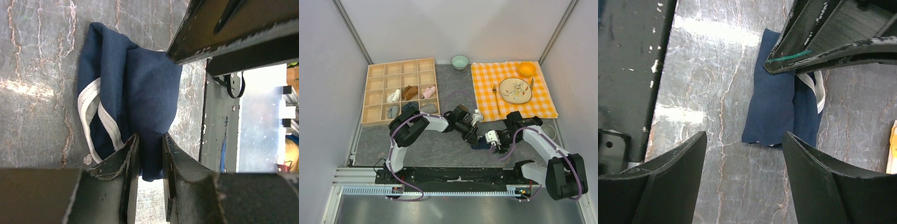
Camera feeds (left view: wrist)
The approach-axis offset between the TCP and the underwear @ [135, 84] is 2.0 cm.
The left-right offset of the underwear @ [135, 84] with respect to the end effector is 1.0 cm to the left.
